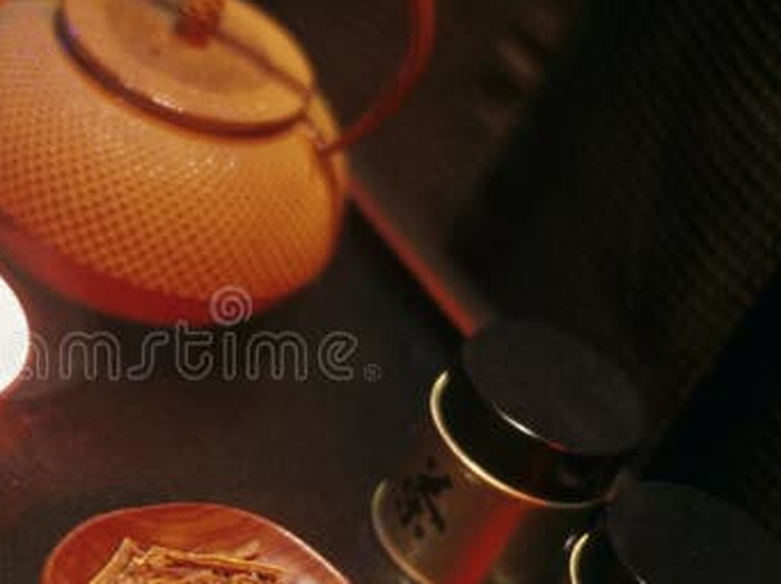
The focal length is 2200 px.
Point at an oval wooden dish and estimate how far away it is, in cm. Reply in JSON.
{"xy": [296, 582], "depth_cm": 64.0}
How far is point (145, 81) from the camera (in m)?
0.67
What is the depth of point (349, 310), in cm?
77.9
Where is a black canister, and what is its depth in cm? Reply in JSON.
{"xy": [509, 466], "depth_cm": 64.7}
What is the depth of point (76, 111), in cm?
67.3
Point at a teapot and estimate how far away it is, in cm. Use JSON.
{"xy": [156, 104], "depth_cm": 66.9}
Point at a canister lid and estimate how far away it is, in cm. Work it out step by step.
Position in the image: (541, 411)
Opposite edges: (456, 360), (626, 459)
Apparent size = sqrt((626 - 456)^2 + (459 - 360)^2) = 197 px
Actual size: about 5.8 cm
Depth = focal length * actual size / apparent size = 2200 * 5.8 / 197 = 64.8 cm
